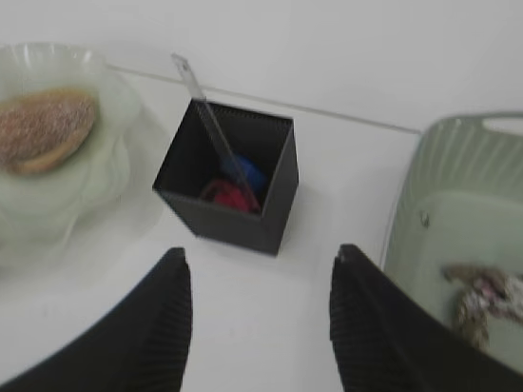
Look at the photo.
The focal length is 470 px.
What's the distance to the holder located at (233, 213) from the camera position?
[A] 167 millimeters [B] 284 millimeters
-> [B] 284 millimeters
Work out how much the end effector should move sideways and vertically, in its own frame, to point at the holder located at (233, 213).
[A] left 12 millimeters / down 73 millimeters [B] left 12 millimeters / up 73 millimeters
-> [A] left 12 millimeters / down 73 millimeters
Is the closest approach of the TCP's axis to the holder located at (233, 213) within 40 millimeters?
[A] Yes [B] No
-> [B] No
